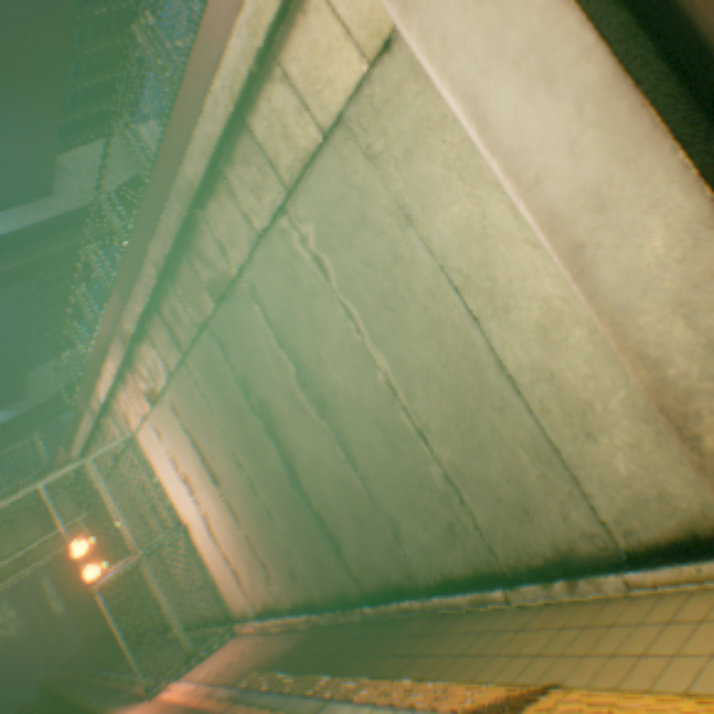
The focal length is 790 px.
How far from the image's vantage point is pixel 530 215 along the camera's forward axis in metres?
4.66

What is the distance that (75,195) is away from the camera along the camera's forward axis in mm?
27001

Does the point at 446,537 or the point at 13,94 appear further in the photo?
the point at 13,94

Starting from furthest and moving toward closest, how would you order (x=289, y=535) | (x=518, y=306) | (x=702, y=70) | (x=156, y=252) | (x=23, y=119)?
(x=23, y=119) → (x=289, y=535) → (x=156, y=252) → (x=518, y=306) → (x=702, y=70)

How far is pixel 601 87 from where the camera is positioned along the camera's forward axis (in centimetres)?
375

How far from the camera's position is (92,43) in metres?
22.8

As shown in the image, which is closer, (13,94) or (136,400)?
(136,400)

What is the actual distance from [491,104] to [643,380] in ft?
6.12

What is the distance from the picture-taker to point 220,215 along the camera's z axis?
33.8 ft

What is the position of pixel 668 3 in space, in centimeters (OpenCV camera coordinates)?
(159, -179, 359)

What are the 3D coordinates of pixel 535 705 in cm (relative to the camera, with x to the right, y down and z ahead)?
(133, 243, 613)

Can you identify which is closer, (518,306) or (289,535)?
(518,306)

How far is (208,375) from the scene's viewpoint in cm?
1363

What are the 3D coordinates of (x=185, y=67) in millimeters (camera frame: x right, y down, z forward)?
(-2138, -3690, 9812)

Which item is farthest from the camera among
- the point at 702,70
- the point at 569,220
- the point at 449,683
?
the point at 449,683

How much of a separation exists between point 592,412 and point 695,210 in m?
2.91

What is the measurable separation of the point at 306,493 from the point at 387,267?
5517 mm

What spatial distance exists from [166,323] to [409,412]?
6.67m

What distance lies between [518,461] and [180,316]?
741 cm

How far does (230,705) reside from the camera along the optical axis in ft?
42.1

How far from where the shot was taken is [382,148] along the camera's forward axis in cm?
691

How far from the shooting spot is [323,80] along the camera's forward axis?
709 cm

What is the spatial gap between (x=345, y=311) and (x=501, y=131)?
181 inches
